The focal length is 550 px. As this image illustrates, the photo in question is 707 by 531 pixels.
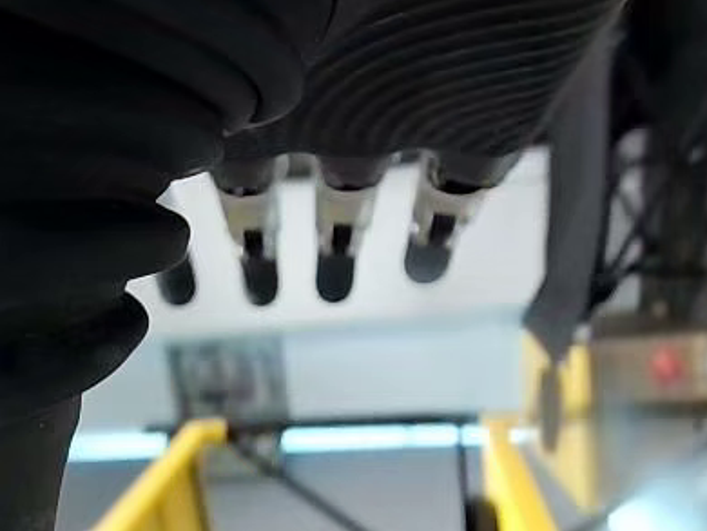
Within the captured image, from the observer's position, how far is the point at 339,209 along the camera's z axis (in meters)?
0.149

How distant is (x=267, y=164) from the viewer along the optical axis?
5.17 inches

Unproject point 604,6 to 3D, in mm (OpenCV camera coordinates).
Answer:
(32, -33, 82)

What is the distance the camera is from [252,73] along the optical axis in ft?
0.219

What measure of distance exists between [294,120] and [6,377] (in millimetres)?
62

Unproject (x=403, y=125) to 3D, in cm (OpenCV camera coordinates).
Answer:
(0.8, -2.3, 10.0)

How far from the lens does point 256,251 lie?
0.163 m

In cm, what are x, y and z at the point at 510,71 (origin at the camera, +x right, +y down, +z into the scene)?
(2.2, -2.8, 8.9)

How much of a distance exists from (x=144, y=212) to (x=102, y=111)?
0.043 ft

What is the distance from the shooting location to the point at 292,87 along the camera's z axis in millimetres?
74

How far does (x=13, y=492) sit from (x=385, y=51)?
0.083 m

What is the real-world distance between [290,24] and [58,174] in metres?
0.031

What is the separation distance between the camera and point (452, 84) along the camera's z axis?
3.57 inches

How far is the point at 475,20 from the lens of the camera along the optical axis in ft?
0.259

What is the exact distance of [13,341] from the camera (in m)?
0.057

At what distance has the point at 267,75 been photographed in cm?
6.9
